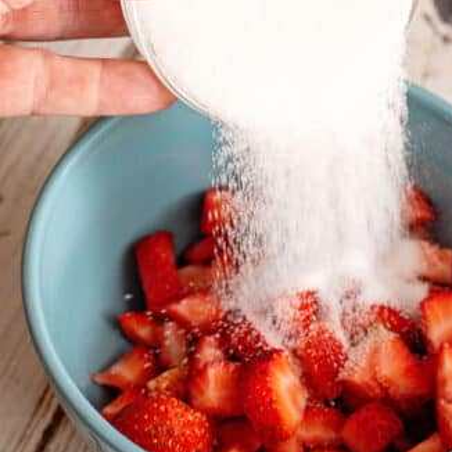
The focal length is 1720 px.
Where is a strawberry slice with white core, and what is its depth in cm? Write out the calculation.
Position in the image: (273, 397)
Endpoints: (271, 357), (276, 440)
Span in the image = sqrt((276 - 271)^2 + (440 - 357)^2) = 83 px
Actual span ≈ 2.5 cm
Depth = focal length * actual span / span in the image = 1720 * 2.5 / 83 = 51.8 cm
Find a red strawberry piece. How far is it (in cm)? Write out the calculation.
Position in the image: (165, 429)
Endpoints: (122, 411), (205, 445)
Span in the image = sqrt((205 - 122)^2 + (445 - 411)^2) = 90 px
Actual span ≈ 2.6 cm
Depth = focal length * actual span / span in the image = 1720 * 2.6 / 90 = 49.7 cm
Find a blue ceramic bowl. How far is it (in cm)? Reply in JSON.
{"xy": [168, 196], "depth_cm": 56.8}
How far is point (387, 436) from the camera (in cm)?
51.0
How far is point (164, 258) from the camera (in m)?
0.56
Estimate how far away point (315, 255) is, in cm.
54.9
